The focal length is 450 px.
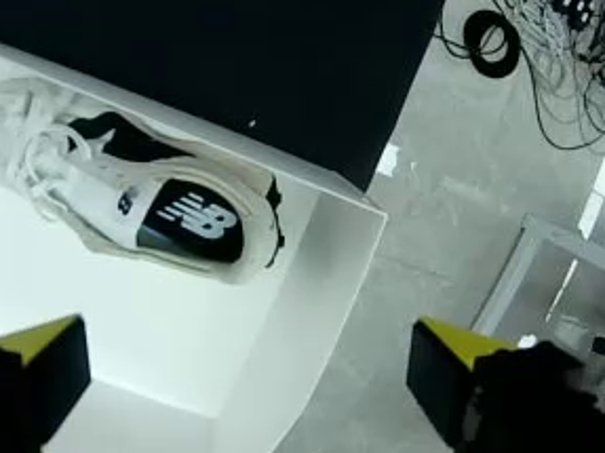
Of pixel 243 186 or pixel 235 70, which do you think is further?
pixel 235 70

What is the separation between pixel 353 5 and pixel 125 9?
0.203 metres

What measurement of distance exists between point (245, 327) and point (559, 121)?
133.2 centimetres

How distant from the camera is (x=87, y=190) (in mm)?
276

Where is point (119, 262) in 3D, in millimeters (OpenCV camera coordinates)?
(-168, 36, 387)

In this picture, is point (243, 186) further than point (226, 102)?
No

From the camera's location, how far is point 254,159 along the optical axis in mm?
249

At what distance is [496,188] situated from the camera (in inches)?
51.70

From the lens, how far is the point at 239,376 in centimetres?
44.2

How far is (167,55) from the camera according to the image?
0.347m

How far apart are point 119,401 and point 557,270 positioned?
149.4cm

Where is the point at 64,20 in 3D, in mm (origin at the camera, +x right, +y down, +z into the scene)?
(-209, -180, 320)

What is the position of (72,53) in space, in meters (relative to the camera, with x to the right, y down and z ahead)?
(-0.201, -0.150, 0.331)

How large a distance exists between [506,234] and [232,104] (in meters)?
1.255

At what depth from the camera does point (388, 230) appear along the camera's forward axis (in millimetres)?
1289

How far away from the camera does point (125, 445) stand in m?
0.359

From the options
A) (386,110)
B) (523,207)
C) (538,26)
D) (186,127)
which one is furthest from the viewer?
(523,207)

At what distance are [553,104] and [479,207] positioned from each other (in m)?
0.433

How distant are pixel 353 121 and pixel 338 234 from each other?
119mm

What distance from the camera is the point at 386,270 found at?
1.327 meters

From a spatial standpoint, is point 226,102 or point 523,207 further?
point 523,207

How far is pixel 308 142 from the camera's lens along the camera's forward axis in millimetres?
390

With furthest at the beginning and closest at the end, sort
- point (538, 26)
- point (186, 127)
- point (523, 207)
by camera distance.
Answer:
1. point (523, 207)
2. point (538, 26)
3. point (186, 127)
